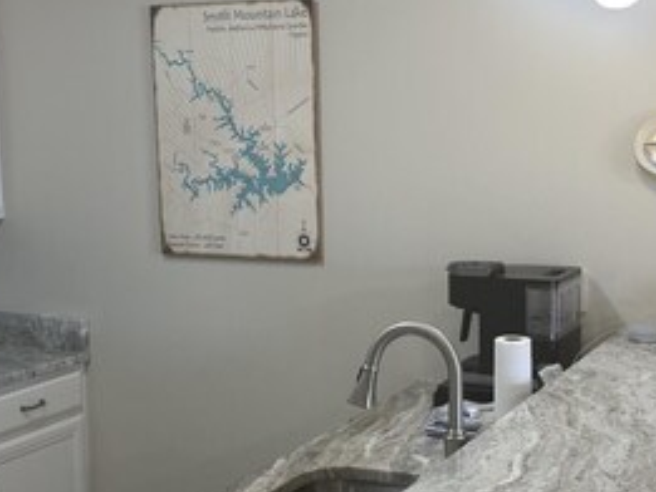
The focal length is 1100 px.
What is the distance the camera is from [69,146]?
3601mm

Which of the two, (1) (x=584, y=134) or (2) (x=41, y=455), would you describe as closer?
(1) (x=584, y=134)

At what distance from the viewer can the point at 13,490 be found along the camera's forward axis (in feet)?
11.1

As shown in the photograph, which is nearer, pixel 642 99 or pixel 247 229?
pixel 642 99

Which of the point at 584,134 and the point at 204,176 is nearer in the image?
the point at 584,134

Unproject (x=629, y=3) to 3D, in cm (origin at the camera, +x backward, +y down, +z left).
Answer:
(-251, -56, -70)

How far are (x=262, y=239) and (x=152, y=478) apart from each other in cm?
91

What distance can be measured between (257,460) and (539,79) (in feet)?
4.76

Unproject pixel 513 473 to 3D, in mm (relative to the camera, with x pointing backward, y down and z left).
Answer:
(-1688, 354, -290)

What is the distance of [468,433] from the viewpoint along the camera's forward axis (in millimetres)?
2323

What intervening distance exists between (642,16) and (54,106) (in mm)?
1883

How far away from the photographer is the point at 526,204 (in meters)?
2.94

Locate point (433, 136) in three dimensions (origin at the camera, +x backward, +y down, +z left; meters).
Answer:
(-3.04, -0.30, -0.29)

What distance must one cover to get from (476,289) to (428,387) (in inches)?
13.4

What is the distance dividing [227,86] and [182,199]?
1.24ft

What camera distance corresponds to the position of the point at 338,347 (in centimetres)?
325

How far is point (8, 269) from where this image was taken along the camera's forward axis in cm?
376

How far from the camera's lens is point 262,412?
3.38 m

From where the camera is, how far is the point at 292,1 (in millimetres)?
3179

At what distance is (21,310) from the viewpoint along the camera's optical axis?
12.3ft

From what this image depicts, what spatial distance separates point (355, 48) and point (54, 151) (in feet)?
3.67
